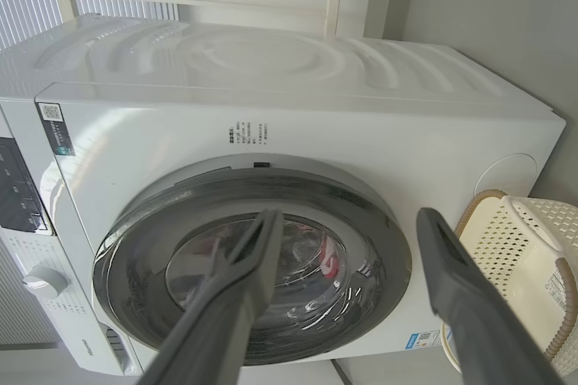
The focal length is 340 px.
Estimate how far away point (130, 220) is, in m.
0.425
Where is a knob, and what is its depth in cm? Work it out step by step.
Location: (44, 281)
Opposite edges: (32, 268), (58, 295)
Apparent size = √((58 − 32)² + (295 − 268)²) = 37 px
Actual size ≈ 5.7 cm
Distance from the camera = focal length × actual size / apparent size = 340 × 5.7 / 37 = 52.4 cm
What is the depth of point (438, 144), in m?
0.501
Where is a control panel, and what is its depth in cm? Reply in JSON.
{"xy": [0, 183], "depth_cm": 42.3}
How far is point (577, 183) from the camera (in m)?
0.530
